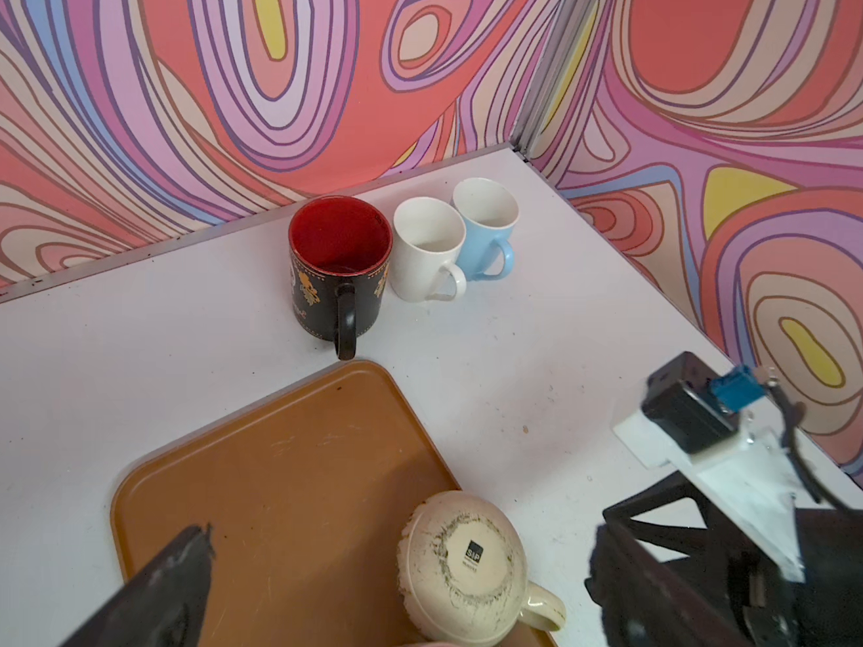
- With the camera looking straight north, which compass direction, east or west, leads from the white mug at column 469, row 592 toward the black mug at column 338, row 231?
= west
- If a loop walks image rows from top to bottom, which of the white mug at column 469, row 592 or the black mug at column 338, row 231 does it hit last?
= the white mug
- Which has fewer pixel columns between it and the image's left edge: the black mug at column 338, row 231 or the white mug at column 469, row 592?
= the black mug
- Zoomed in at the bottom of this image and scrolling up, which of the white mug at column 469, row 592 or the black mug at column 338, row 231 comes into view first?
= the white mug
